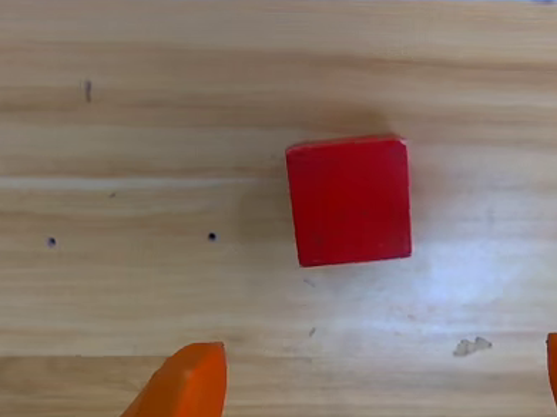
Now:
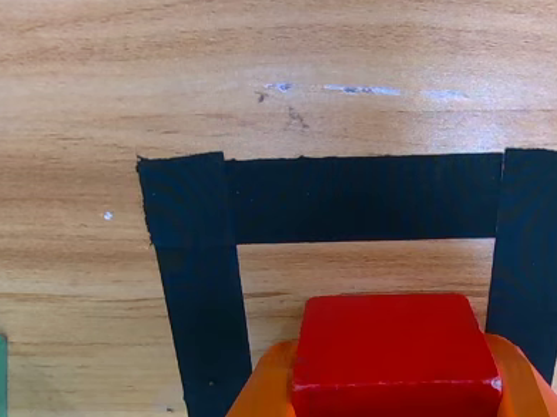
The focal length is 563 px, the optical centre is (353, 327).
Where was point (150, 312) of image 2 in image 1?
out of view
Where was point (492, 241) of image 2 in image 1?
out of view
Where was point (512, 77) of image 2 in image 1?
out of view
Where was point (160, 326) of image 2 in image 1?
out of view
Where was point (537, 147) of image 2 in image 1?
out of view
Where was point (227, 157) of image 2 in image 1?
out of view
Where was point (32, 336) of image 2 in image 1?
out of view
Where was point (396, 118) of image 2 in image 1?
out of view
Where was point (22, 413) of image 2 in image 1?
out of view
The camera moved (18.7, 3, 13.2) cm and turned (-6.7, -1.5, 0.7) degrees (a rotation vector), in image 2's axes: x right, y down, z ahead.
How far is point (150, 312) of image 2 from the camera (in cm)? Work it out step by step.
In image 1: out of view, so can't triangulate
Estimated depth ≈ 14.4 cm
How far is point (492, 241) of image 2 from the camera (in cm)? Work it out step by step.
In image 1: out of view, so can't triangulate
Estimated depth ≈ 13.5 cm
